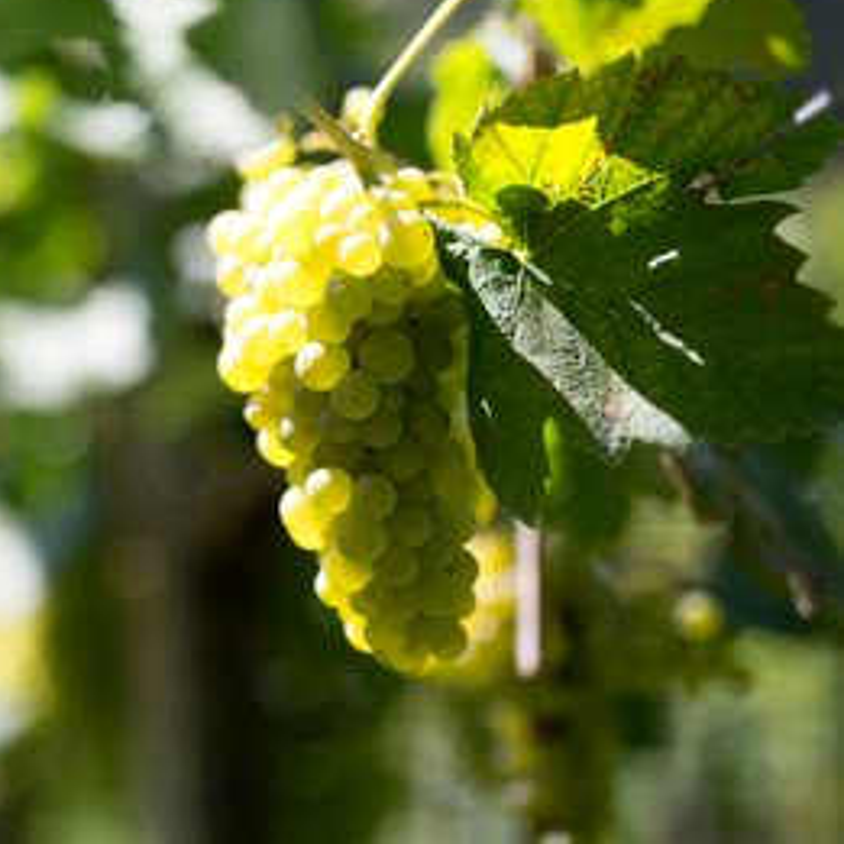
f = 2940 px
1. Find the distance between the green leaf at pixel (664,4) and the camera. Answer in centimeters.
92.3cm
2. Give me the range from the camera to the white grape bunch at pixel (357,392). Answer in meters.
0.819m
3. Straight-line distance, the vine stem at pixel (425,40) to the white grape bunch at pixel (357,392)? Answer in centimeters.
10.0cm
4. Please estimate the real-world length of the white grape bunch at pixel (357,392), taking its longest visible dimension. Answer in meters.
0.154m
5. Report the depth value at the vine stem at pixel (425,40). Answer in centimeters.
81.8cm
